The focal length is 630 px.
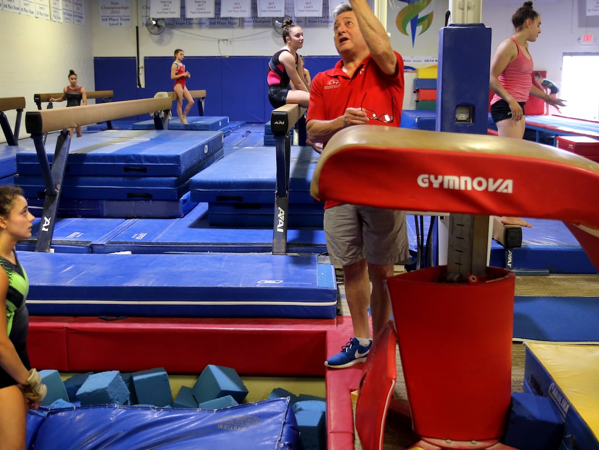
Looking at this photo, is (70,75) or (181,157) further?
(70,75)

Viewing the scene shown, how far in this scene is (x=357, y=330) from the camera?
262 cm

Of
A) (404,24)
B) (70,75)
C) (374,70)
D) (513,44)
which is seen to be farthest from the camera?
(404,24)

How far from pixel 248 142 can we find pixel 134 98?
6120mm

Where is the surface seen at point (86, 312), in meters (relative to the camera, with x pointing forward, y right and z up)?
(3.49, -1.18, -0.48)

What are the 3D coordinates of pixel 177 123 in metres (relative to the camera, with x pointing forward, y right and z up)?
(10.27, -1.99, 1.65)

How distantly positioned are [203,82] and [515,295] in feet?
42.0

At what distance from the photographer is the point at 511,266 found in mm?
4057

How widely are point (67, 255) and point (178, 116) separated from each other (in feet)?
23.3

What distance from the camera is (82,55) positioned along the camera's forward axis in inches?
578

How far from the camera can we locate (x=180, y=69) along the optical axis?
1063 centimetres

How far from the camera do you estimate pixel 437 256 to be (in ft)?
12.9

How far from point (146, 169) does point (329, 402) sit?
3.67 meters

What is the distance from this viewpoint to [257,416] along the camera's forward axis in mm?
2488

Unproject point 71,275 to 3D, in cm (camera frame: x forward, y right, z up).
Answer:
(363, -131, -29)

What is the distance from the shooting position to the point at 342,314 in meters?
3.60

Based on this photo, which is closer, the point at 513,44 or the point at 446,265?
the point at 446,265

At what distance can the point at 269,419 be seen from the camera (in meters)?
2.46

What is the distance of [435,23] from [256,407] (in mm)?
14013

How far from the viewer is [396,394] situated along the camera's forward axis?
2375 mm

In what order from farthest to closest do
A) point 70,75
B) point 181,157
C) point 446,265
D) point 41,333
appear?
point 70,75 → point 181,157 → point 41,333 → point 446,265

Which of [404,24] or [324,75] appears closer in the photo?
[324,75]

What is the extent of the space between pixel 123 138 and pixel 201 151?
1.03 metres
